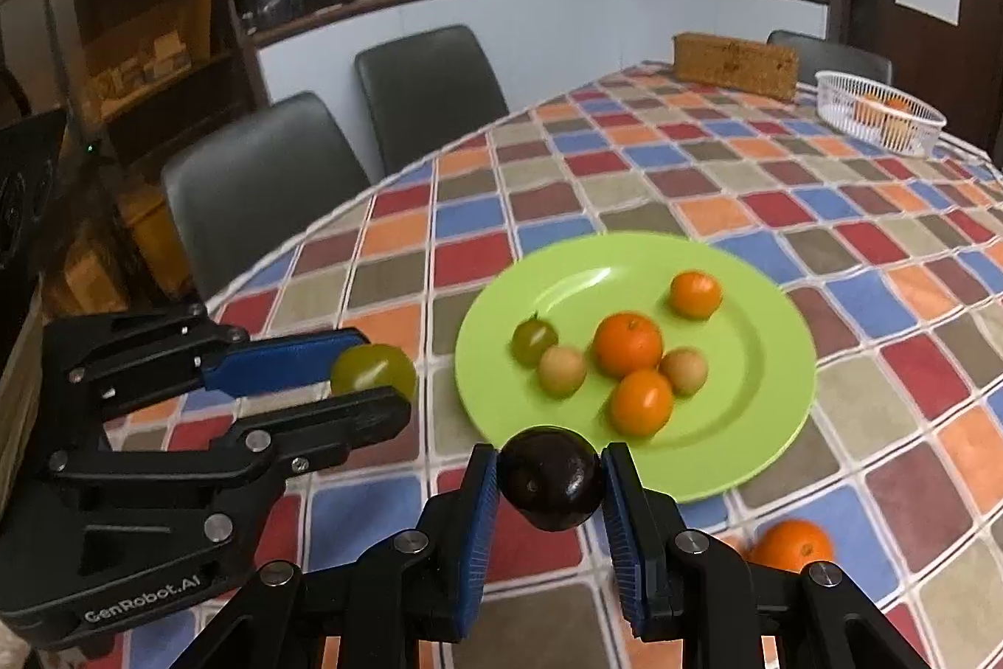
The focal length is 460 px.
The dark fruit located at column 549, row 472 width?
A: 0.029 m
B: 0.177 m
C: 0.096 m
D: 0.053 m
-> A
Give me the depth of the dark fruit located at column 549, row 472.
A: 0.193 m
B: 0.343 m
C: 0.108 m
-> C
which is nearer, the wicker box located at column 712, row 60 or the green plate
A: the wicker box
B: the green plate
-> B
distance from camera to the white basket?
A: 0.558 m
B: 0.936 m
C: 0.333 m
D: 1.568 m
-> A
